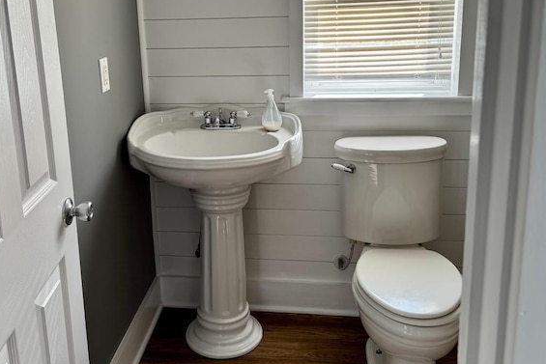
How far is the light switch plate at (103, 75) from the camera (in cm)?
190.6
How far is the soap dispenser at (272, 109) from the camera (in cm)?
217.4
